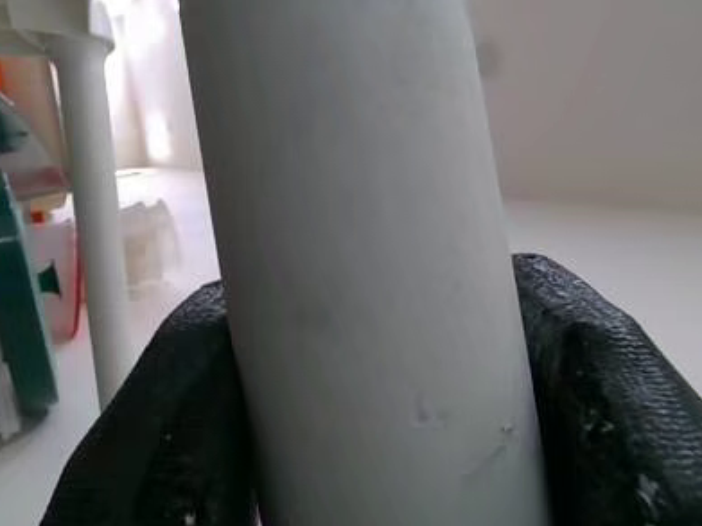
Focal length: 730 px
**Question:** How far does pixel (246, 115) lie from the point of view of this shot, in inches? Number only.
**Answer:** 2.6

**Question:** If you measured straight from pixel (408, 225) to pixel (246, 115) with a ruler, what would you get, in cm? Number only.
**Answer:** 1.8

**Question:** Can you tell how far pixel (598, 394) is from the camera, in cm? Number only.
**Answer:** 6.6

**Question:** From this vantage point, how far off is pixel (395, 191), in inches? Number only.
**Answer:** 2.6

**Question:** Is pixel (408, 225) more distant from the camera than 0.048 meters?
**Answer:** Yes

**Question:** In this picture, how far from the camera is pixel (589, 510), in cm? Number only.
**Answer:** 6.7

